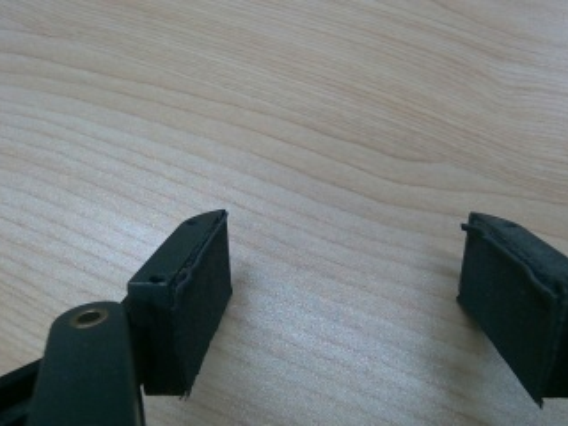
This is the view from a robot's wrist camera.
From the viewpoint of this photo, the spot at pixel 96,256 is 12 cm away.
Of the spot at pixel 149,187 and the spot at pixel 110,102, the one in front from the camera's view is the spot at pixel 149,187.
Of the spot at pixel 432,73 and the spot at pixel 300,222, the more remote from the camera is the spot at pixel 432,73.
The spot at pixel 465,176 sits 12 cm from the camera.
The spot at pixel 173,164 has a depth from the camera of 13 cm.
